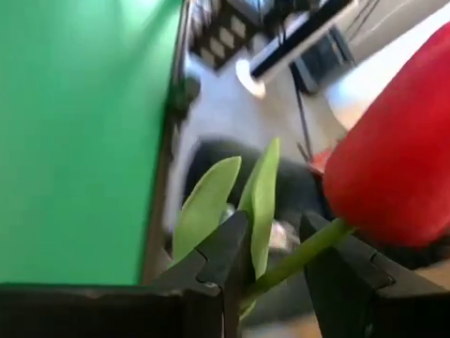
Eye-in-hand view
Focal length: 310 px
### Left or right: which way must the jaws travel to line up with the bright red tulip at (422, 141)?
Right, no doubt.

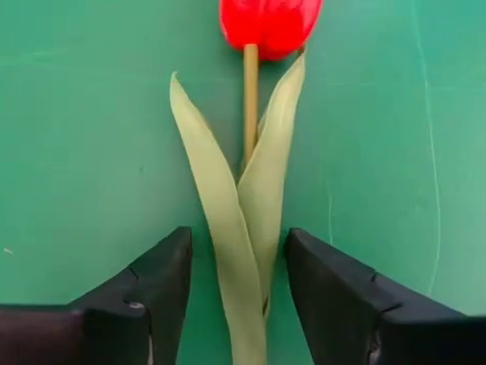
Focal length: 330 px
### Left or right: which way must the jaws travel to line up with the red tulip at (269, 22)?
Right, no doubt.

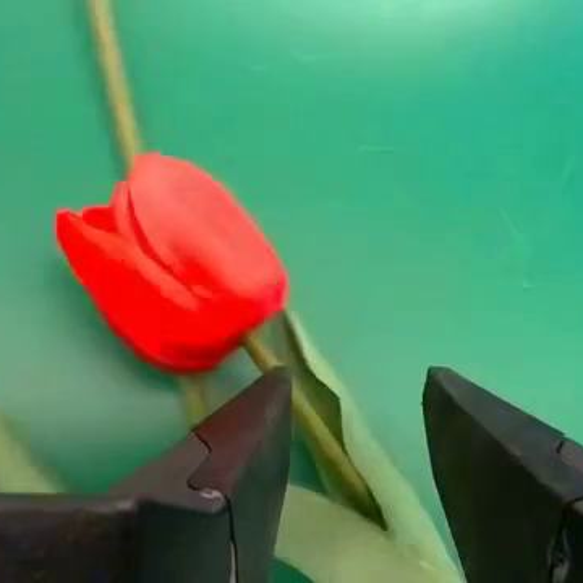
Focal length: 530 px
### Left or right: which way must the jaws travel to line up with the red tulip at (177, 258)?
Left, no doubt.

